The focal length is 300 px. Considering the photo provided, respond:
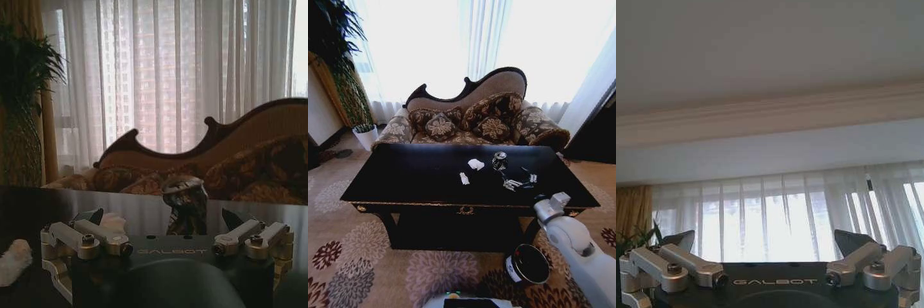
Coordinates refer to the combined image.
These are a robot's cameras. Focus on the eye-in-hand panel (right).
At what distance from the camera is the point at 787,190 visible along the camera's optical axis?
2.697 meters

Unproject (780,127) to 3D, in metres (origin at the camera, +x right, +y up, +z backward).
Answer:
(0.064, 0.169, -1.951)

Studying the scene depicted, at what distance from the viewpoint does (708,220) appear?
2588mm

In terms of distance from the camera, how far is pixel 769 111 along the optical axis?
6.515 ft

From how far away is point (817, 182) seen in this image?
8.958 feet

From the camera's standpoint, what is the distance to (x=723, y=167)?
2395 millimetres

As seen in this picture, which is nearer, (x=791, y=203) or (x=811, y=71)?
(x=811, y=71)

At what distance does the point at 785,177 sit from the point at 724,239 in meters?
0.768

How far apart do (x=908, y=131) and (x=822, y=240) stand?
105.5 centimetres

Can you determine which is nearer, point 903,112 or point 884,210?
point 903,112

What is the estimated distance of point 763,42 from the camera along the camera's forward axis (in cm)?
158.3

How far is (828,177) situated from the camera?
2754 mm

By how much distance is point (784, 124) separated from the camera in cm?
195.8

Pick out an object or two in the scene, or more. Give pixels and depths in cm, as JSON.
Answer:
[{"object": "ceiling", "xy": [760, 153], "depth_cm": 221.3}]

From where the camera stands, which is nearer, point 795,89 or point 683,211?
point 795,89

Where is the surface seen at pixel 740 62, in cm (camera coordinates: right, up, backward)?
(-16.6, 50.9, -169.2)

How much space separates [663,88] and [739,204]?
1.245m

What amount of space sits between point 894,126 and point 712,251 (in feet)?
5.490
